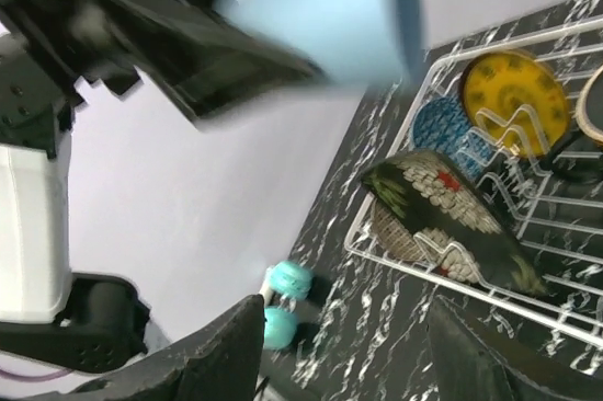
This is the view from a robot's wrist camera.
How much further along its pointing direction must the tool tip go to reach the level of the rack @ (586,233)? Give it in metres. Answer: Around 0.226m.
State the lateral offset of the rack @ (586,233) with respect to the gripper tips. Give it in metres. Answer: 0.261m to the right.
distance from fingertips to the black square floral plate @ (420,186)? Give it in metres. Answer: Around 0.341m.
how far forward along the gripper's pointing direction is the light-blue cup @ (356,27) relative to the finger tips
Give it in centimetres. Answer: Around 12.3cm.
